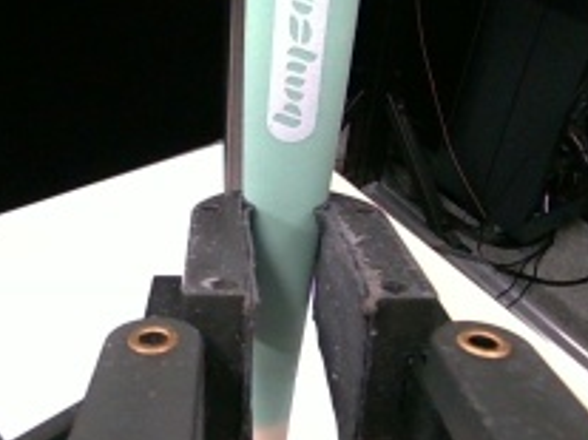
**Question:** Could you tell me how far apart the spot at pixel 390,288 and the spot at pixel 265,49 really are?
**Answer:** 4 cm

**Question:** Let me know the depth of the spot at pixel 365,168.
**Answer:** 168 cm

**Question:** ok so the spot at pixel 467,185 and the spot at pixel 265,49, which one is further away from the camera in this shot
**Answer:** the spot at pixel 467,185

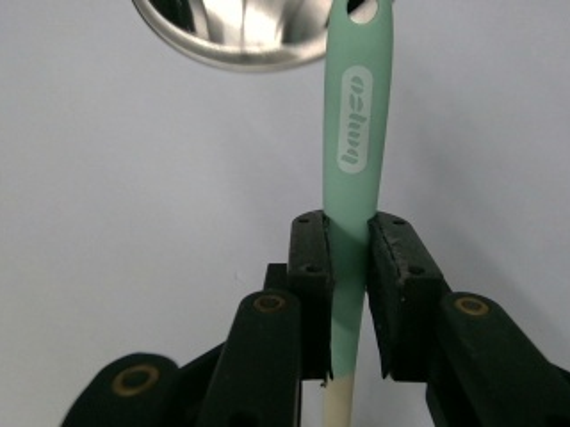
**Question:** Could you tell me how far apart the spot at pixel 193,102 and the spot at pixel 29,107 really are?
**Answer:** 9 cm

**Question:** Let me know the depth of the spot at pixel 193,102.
**Answer:** 19 cm

